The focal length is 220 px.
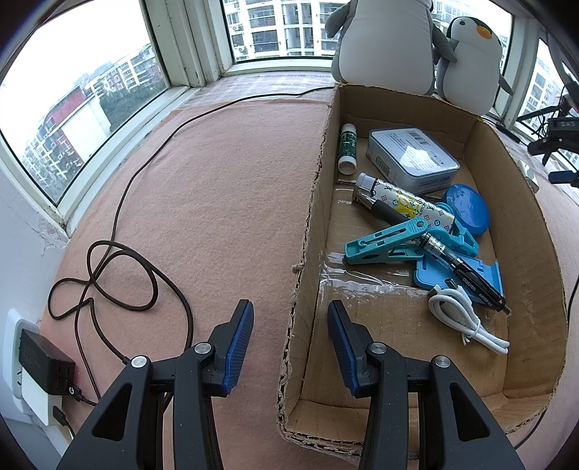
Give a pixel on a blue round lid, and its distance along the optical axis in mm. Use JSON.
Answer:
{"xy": [467, 210], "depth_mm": 138}

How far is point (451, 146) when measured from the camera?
0.602 feet

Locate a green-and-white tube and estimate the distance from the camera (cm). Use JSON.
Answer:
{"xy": [348, 148], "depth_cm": 17.6}

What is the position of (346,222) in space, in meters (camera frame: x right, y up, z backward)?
(0.042, 0.018, -0.162)

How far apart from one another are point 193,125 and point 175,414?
34.1 cm

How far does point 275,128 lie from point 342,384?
0.262 metres

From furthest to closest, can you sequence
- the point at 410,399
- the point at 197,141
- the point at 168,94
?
the point at 168,94 > the point at 197,141 > the point at 410,399

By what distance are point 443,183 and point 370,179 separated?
0.239 ft

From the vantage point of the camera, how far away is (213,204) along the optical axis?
0.187 metres

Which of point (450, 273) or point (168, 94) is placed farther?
point (168, 94)

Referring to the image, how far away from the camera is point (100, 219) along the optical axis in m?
0.199

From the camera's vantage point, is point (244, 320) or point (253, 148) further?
point (253, 148)

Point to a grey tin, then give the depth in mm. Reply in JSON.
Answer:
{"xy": [413, 159], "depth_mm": 152}

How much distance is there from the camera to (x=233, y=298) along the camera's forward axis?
14.4cm

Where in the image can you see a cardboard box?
(525, 231)

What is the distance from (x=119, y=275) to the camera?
159 millimetres

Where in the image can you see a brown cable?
[155, 292]

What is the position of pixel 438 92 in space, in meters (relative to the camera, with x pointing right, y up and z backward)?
(0.286, 0.297, -0.280)

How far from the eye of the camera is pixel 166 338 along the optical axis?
132 mm

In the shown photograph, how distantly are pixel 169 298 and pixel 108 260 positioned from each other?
2.95 inches

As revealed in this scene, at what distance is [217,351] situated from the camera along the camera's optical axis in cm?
7.8

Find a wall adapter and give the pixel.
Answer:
[43, 362]

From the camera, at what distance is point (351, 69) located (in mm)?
258
